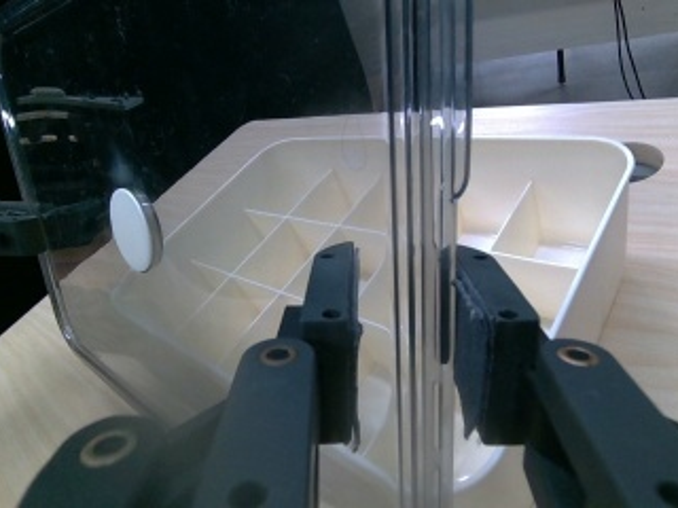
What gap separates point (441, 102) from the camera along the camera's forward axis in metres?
0.07

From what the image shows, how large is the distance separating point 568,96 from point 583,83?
80mm

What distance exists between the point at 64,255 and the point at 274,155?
198 millimetres

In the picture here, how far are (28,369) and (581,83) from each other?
171.7cm

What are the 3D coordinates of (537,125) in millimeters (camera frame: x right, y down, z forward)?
(175, -113, 398)

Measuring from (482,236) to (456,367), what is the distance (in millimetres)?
249

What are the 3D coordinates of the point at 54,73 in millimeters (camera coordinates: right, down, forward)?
(-147, -94, 244)

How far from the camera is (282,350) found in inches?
2.84

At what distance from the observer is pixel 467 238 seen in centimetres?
32.5

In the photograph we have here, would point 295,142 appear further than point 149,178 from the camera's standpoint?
No

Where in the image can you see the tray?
(592, 242)

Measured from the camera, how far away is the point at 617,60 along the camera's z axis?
1533 millimetres

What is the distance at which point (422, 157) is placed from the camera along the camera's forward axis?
0.07 meters

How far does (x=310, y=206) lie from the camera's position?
5.72 inches

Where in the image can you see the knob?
(138,225)

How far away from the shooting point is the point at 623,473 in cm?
4.7

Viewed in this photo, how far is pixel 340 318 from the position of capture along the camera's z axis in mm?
78

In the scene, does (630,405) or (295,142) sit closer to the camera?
(630,405)

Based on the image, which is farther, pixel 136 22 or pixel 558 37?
pixel 558 37
